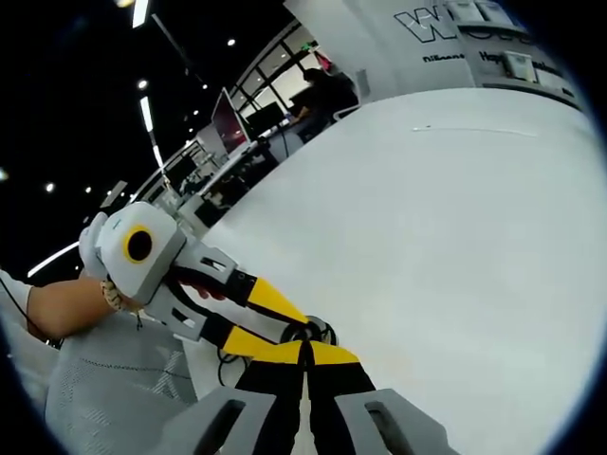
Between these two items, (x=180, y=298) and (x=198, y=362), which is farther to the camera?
(x=198, y=362)

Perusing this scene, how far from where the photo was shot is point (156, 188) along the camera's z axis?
11.966ft

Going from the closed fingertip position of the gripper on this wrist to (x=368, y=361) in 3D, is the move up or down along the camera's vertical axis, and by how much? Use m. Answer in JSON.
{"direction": "down", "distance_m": 0.021}

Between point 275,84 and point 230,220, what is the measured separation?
3.44 metres

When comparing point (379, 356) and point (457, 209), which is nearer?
point (379, 356)

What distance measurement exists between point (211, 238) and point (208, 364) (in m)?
0.36

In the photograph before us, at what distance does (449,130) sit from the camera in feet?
0.86

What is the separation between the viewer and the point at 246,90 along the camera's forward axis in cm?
302.5

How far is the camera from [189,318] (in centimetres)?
12.8

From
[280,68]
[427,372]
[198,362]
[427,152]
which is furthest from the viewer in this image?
[280,68]

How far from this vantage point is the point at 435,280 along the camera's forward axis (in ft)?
0.42

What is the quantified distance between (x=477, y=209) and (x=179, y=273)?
283 millimetres

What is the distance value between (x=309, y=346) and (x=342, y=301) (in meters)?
0.07

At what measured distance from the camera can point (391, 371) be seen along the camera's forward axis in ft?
0.33

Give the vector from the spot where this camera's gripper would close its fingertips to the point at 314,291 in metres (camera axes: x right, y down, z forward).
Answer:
(0.004, -0.013, 0.061)

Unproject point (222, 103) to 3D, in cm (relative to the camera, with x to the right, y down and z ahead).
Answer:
(-29.6, -48.6, 54.6)

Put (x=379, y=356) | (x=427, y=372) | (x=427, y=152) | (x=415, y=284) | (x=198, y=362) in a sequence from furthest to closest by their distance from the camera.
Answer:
1. (x=427, y=152)
2. (x=198, y=362)
3. (x=415, y=284)
4. (x=379, y=356)
5. (x=427, y=372)

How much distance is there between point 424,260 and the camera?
0.14m

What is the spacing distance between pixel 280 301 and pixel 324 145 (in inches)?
20.71

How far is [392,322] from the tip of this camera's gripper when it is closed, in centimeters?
5.8

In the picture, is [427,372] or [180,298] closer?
[427,372]

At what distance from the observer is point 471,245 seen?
124 mm

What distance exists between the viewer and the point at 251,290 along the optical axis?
14.1 centimetres

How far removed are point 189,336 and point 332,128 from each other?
79.1 cm

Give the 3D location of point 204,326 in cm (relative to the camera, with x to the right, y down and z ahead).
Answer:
(-7.4, 6.3, 12.3)

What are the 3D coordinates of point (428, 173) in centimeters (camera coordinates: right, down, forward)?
(15.9, -8.6, 21.5)

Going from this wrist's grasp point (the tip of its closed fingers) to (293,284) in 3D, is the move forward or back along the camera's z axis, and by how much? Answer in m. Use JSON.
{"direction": "forward", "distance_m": 0.081}
